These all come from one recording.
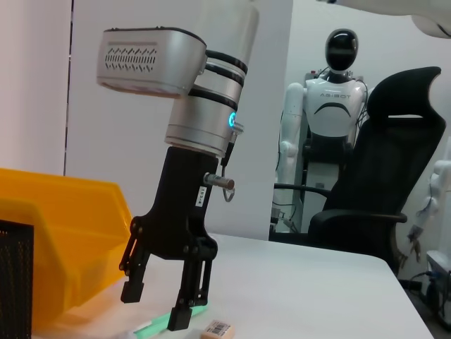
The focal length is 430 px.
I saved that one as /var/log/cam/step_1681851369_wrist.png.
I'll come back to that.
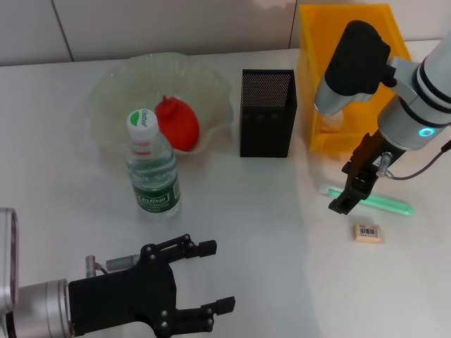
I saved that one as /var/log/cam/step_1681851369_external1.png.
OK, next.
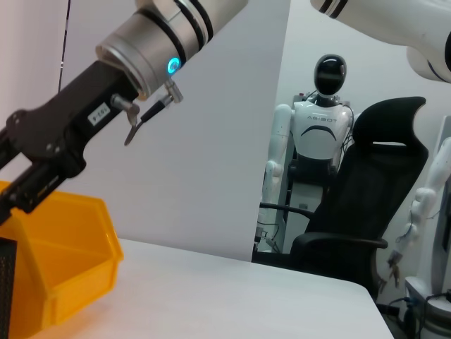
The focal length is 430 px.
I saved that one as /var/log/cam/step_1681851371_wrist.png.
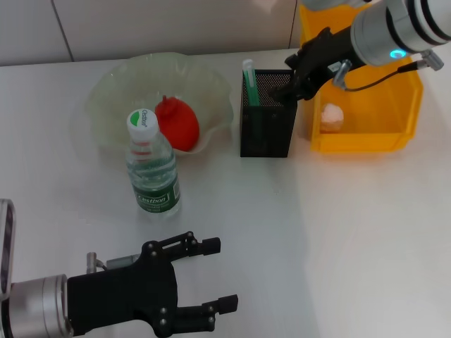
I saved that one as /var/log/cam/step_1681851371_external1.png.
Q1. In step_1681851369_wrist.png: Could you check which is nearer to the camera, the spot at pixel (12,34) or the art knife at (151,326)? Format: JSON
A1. {"value": "art knife at (151,326)"}

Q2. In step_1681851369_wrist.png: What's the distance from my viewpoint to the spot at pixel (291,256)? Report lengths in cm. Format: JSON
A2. {"value_cm": 69.0}

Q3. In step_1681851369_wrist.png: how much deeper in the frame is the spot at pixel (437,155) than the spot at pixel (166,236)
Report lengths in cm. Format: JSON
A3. {"value_cm": 208.1}

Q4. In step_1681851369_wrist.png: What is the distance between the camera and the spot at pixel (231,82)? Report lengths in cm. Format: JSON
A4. {"value_cm": 34.7}

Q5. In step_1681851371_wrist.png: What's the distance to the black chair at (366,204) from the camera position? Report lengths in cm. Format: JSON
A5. {"value_cm": 175.0}

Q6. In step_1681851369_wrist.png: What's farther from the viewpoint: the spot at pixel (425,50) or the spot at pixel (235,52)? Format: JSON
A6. {"value": "spot at pixel (425,50)"}

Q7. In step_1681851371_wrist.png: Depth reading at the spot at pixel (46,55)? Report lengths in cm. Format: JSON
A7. {"value_cm": 75.0}

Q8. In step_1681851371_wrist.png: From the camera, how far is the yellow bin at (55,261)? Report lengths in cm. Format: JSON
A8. {"value_cm": 49.4}

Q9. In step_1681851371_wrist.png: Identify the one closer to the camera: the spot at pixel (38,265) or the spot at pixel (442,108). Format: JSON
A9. {"value": "spot at pixel (38,265)"}

